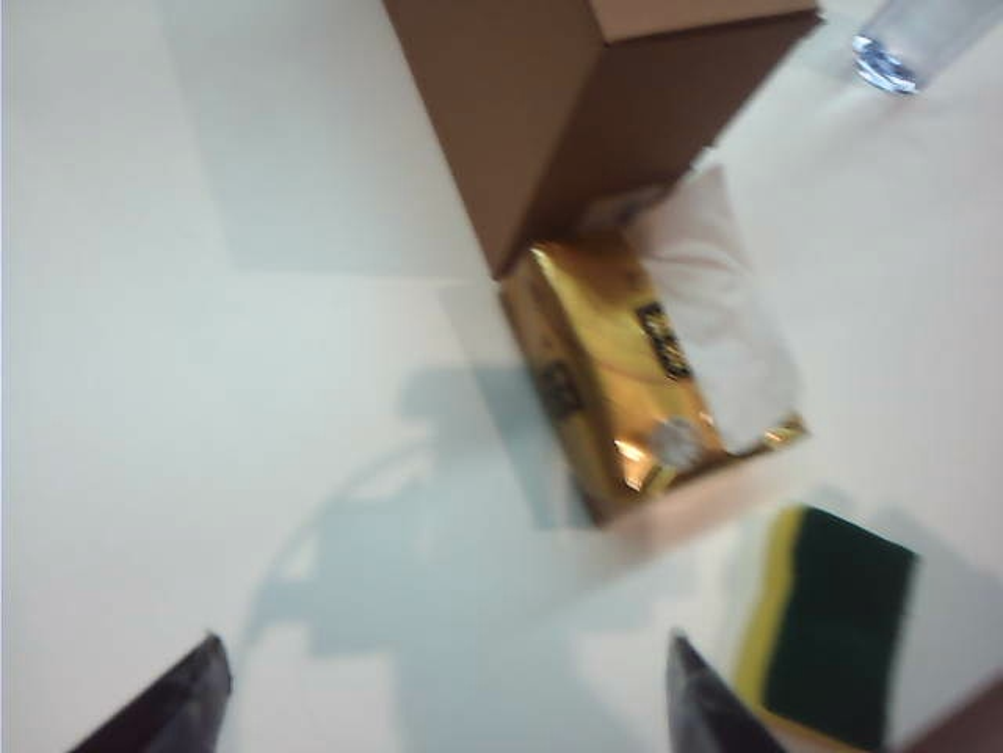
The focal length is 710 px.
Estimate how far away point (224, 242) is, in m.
0.35
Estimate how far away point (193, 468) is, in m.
0.32
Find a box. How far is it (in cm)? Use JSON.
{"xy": [566, 102], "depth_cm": 25.3}
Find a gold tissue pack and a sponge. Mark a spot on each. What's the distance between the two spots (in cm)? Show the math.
Gold tissue pack: pixel (618, 385), depth ≈ 32.0 cm
Sponge: pixel (826, 623), depth ≈ 34.5 cm
Offset across the image ≈ 15.5 cm
Depth offset = 34.5 - 32.0 = 2.5 cm
Distance = √(offset across the image² + depth offset²) = √(15.5² + 2.5²) = 15.7 cm
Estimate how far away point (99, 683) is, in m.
0.28
